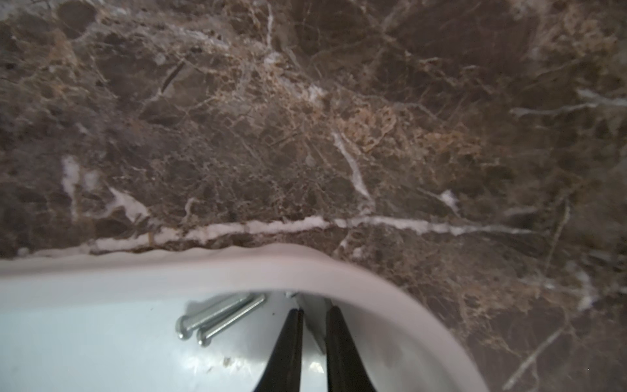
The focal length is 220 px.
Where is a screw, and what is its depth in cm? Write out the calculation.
Location: (188, 323)
Endpoints: (176, 332), (240, 293)
Apparent size = sqrt((240 - 176)**2 + (332 - 293)**2) = 75 px
Real size ~ 3.5 cm
Depth = focal length * real size / apparent size = 220 * 3.5 / 75 = 10.3 cm
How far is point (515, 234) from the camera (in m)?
0.113
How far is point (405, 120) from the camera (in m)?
0.110
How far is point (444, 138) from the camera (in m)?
0.111
